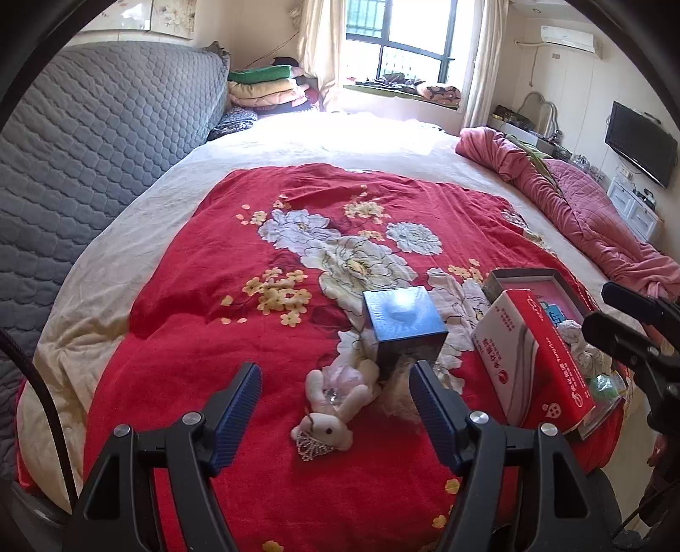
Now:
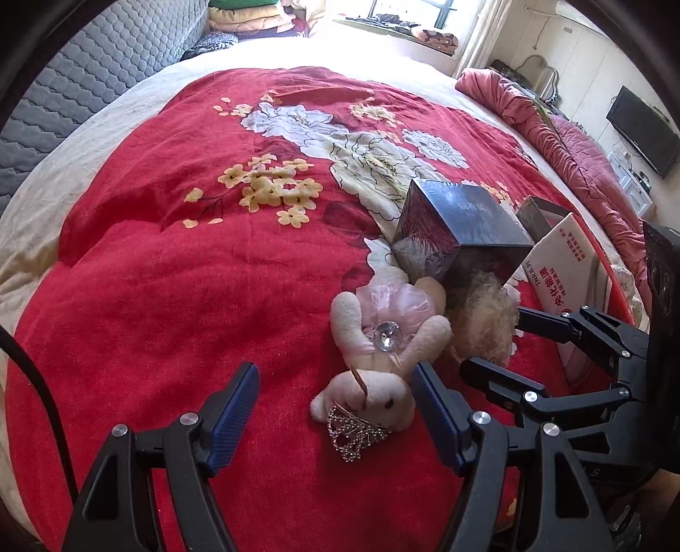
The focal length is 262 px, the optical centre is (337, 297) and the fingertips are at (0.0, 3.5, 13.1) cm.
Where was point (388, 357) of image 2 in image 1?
[332, 407]
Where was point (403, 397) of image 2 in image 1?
[340, 429]
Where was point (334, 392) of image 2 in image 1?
[302, 424]
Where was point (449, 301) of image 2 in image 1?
[381, 374]
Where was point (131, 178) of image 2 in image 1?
[181, 281]
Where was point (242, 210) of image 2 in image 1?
[259, 313]
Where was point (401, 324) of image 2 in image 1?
[341, 389]
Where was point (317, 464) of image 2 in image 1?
[290, 463]
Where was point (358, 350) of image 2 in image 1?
[318, 402]
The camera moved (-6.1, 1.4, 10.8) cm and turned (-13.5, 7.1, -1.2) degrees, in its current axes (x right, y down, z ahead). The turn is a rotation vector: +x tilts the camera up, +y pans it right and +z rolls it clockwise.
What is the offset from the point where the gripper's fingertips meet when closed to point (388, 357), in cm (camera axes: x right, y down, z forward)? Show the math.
In image 1: (332, 407)
Lens distortion: small
Corrected for the turn = (332, 407) rotated by (13.5, -7.1, 1.2) degrees = (299, 340)
Parallax in x = 299 − 388 = -89 px
Pixels from centre = 299 − 337 = -38 px
Depth = (focal length × move right − pixels from centre × move ahead) / parallax = (262 × (-6.1) − (-38) × 10.8) / (-89) = (-1598.2 − (-410.4)) / (-89) = -1187.8 / (-89) = 13.3 cm
Right of the camera ≈ 2.7 cm
Down from the camera ≈ 3.2 cm
From the fingertips = (right, down, depth) − fingertips = (2.7, 3.2, 13.3) − (0.0, 3.5, 13.1) = (2.7, -0.3, 0.2) cm
If I closed now, would that point be between the fingertips? maybe
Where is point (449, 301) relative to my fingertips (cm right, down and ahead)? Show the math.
In image 1: (381, 374)
Lens distortion: small
Corrected for the turn = (381, 374) rotated by (13.5, -7.1, 1.2) degrees = (346, 310)
Parallax in x = 346 − 449 = -103 px
Pixels from centre = 346 − 337 = 9 px
Depth = (focal length × move right − pixels from centre × move ahead) / parallax = (262 × (-6.1) − 9 × 10.8) / (-103) = (-1598.2 − 97.2) / (-103) = -1695.4 / (-103) = 16.5 cm
Right of the camera ≈ 7.5 cm
Down from the camera ≈ 0.3 cm
From the fingertips = (right, down, depth) − fingertips = (7.5, 0.3, 16.5) − (0.0, 3.5, 13.1) = (7.5, -3.2, 3.4) cm
If I closed now, would that point be between the fingertips? no
